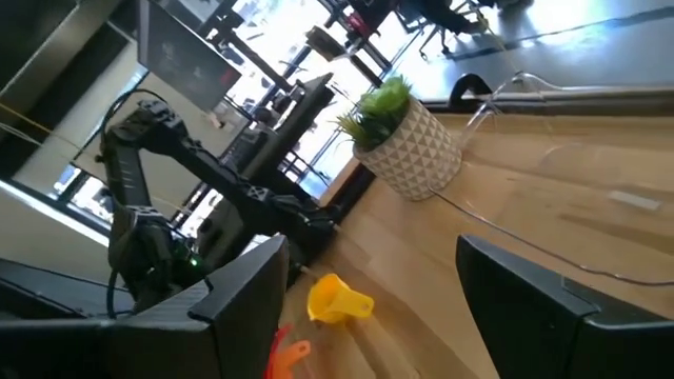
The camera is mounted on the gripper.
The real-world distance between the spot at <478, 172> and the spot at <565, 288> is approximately 45.7 cm.
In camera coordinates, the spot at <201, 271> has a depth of 45.9 cm.
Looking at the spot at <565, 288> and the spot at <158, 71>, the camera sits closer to the spot at <565, 288>.
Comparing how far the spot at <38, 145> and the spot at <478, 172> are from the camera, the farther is the spot at <38, 145>.
